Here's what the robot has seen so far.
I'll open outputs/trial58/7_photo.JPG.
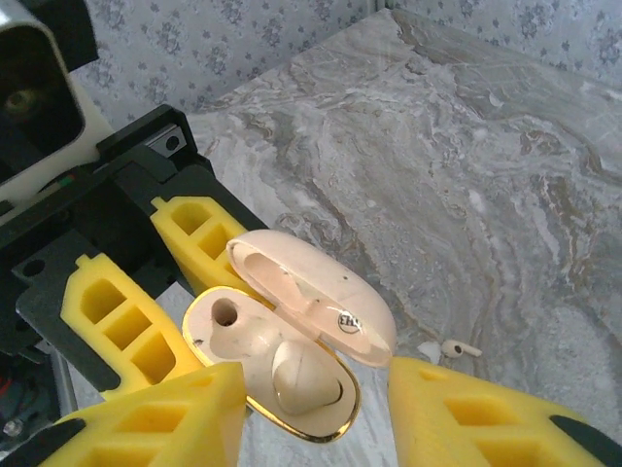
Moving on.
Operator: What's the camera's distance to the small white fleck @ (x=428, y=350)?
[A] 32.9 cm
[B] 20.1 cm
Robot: A
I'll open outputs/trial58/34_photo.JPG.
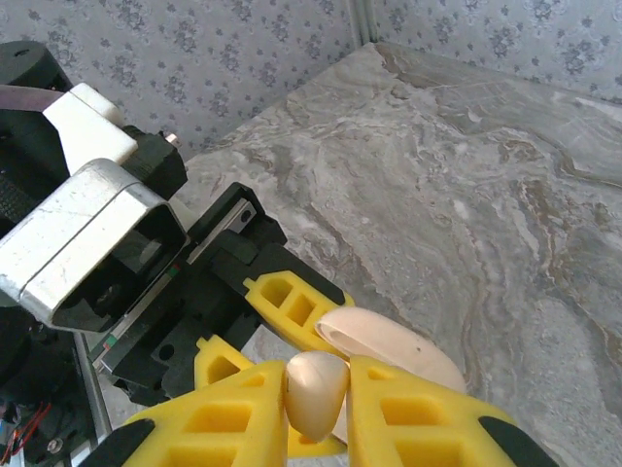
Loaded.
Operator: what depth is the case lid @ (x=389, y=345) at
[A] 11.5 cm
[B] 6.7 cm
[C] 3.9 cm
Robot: A
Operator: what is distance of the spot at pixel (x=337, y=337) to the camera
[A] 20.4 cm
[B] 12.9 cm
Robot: B
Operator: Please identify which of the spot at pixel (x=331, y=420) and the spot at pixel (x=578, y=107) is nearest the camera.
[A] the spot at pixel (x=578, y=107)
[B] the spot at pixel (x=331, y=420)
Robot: B
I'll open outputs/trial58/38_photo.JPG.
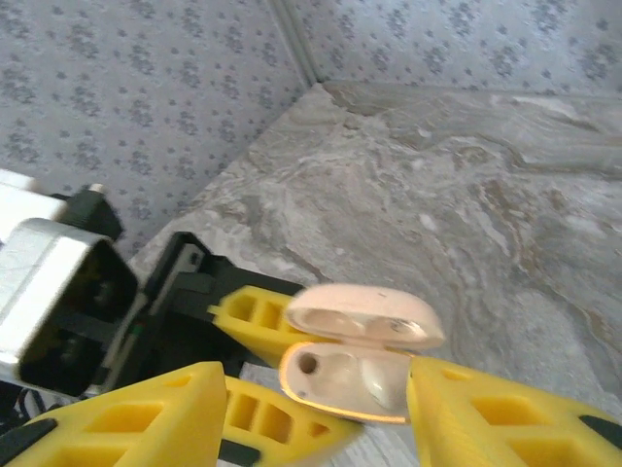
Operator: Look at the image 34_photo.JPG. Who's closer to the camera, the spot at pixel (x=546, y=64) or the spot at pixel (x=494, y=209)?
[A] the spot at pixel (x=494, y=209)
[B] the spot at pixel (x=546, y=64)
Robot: A
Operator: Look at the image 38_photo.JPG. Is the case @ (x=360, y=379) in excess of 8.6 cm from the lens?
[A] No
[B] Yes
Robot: B
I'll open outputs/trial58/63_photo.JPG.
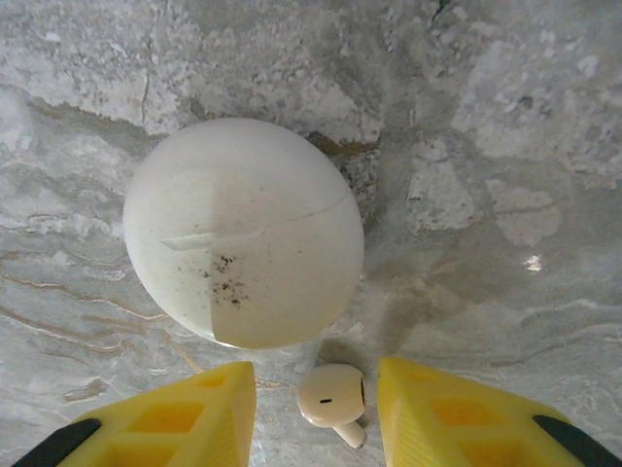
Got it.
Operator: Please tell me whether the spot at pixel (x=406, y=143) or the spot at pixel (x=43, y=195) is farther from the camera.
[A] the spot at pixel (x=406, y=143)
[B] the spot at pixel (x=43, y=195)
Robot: B
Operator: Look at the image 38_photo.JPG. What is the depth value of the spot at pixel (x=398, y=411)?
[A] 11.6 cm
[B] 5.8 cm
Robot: A
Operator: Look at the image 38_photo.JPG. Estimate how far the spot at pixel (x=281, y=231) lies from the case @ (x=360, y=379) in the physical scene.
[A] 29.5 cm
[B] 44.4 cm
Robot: B
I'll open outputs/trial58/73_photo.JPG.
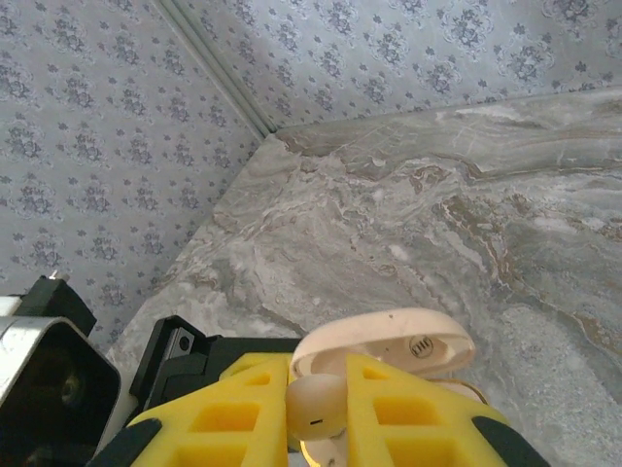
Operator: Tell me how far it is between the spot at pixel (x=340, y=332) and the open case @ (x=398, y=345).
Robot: 1.7 cm.
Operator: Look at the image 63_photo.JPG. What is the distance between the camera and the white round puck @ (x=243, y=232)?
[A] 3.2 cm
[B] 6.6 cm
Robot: B
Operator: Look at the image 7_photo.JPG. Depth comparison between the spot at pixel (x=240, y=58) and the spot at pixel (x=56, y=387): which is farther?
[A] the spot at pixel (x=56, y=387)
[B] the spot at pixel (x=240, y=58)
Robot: B
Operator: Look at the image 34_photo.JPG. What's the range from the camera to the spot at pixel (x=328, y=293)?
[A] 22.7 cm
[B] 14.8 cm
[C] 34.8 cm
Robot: B
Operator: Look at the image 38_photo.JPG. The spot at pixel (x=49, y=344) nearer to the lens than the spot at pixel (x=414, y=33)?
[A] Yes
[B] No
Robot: A
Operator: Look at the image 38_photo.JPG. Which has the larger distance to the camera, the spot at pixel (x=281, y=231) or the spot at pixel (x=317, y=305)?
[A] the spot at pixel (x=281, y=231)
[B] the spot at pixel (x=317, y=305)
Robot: A
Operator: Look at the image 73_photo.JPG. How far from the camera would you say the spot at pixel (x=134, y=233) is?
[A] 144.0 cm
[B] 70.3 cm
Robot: B
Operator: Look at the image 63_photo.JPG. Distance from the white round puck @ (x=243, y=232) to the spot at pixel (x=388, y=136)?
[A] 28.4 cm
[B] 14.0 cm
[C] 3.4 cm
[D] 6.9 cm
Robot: C
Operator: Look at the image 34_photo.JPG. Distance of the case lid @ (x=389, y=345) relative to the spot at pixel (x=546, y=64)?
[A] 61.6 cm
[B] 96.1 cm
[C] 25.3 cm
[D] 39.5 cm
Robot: A
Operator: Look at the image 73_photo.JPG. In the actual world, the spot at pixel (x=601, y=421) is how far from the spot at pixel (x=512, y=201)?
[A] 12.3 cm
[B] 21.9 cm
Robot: B
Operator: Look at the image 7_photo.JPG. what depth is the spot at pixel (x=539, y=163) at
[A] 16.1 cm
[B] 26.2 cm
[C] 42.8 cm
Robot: C
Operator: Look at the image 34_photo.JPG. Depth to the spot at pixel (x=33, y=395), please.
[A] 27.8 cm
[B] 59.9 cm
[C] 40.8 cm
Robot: C
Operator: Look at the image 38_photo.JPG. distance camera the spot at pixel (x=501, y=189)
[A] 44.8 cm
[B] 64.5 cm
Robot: A
